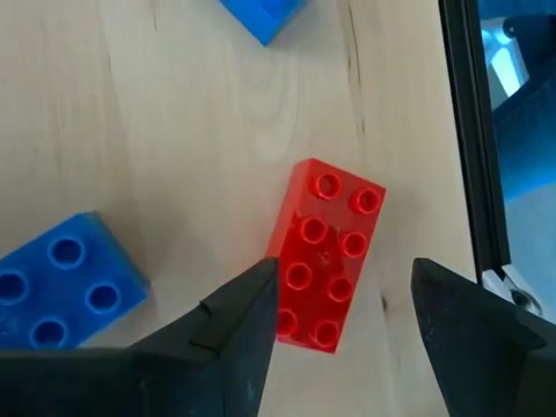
Tell me the distance from the viewpoint to the red block @ [327, 255]. Report lengths in inches. Return JSON.

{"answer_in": 5.1}

Tell me the distance from the viewpoint to the blue block @ [33, 289]. Report lengths in inches. Return JSON.

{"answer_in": 3.9}

Can the hand, opened 2 inches, get around the red block @ [327, 255]? Return JSON.

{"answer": true}

How long is the red block @ [327, 255] in actual size? Report lengths in inches. Return JSON.

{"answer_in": 2.5}

